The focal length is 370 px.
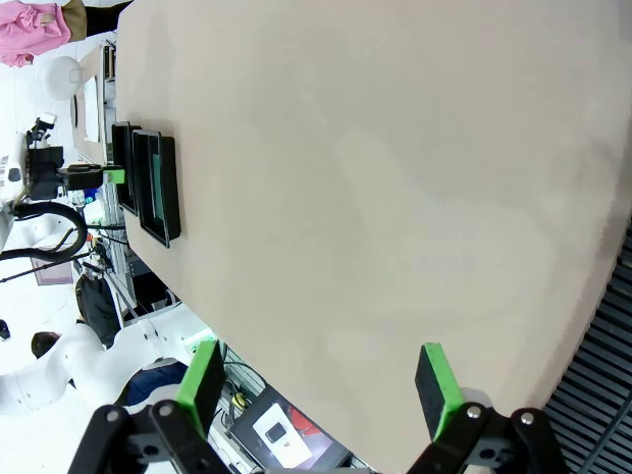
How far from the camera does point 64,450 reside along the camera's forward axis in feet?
6.902

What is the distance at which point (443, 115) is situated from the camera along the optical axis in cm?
22.2

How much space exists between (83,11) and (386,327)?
8.784 ft

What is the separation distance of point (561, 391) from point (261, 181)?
1.095ft

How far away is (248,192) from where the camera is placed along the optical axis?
408 millimetres

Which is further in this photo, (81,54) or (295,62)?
(81,54)

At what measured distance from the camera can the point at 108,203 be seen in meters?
1.633

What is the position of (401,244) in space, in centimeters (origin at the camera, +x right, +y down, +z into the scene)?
(6.5, 0.5, 27.3)

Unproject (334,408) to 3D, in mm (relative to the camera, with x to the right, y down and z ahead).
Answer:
(22, 195, 384)

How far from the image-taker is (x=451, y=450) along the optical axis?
74 millimetres

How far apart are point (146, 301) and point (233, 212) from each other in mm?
2452

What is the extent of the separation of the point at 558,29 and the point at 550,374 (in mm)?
219

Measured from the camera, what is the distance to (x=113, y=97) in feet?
4.984

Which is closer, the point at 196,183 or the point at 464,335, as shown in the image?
the point at 464,335

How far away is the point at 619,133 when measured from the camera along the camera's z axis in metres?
0.143

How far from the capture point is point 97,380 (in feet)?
2.230

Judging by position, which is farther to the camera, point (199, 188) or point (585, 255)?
point (199, 188)

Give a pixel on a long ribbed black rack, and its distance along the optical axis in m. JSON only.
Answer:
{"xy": [621, 330], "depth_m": 0.145}
